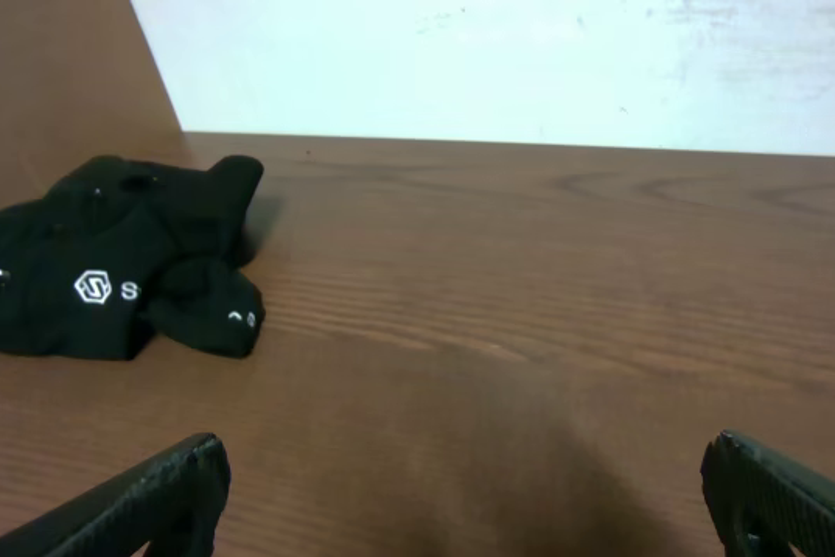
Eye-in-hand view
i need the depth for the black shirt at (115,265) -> Looking through the camera, the black shirt is about 34.3cm away.
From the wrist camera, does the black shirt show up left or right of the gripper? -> Horizontally, the black shirt is offset from the gripper to the left.
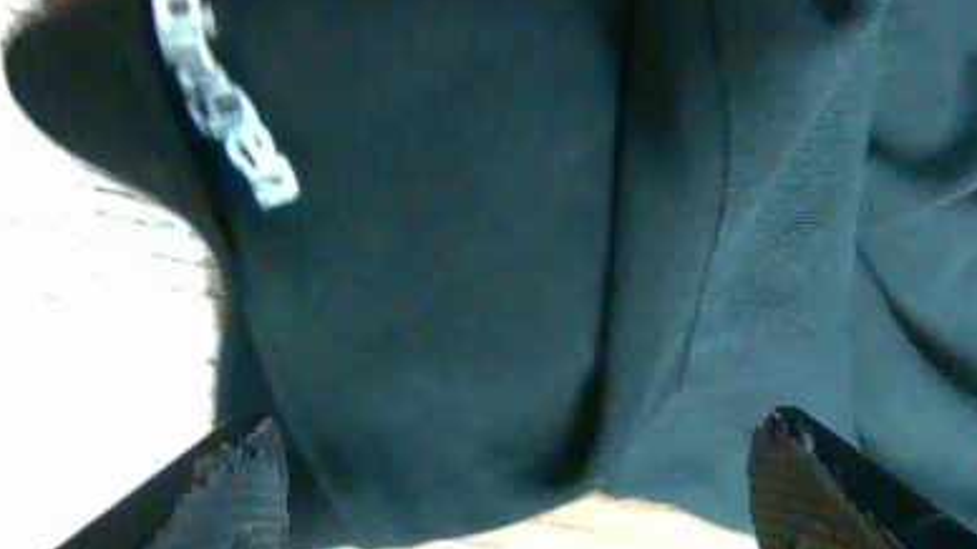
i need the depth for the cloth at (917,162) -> Looking through the camera, the cloth at (917,162) is about 18.9cm away.
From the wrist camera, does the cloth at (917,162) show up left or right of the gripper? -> Horizontally, the cloth at (917,162) is offset from the gripper to the right.
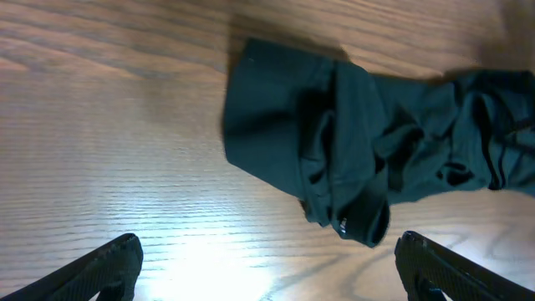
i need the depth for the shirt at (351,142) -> Looking through the camera, the shirt is about 21.7cm away.
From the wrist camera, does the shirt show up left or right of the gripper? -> Horizontally, the shirt is offset from the gripper to the right.
